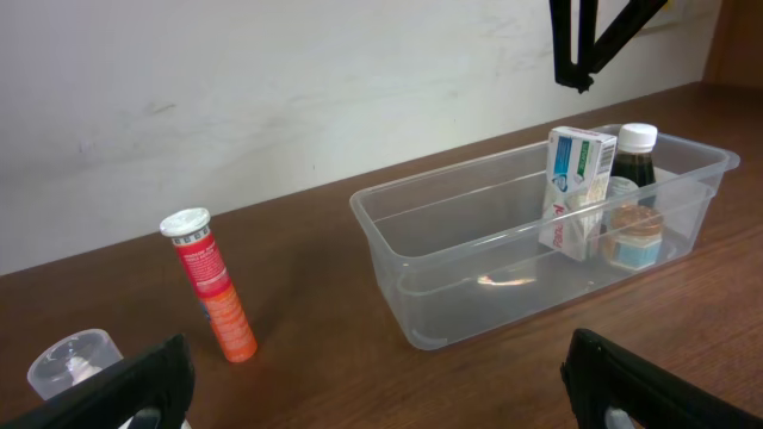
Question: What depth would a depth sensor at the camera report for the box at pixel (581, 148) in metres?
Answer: The distance between the lens and the box at pixel (581, 148) is 0.336 meters.

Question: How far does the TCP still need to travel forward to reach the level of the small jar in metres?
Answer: The axial distance from the jaws to the small jar is 0.221 meters.

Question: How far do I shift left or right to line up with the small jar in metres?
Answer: The side offset from the fingertips to the small jar works out to 0.220 meters to the right.

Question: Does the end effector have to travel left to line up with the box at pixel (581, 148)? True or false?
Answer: False

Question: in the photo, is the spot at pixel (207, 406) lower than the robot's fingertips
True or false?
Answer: True.

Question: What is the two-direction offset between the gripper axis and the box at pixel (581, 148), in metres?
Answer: To center the box at pixel (581, 148) on the tool axis, the gripper moves 0.174 meters to the right and 0.023 meters down.

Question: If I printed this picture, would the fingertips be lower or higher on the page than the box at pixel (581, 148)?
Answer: In the picture, the fingertips appear lower than the box at pixel (581, 148).

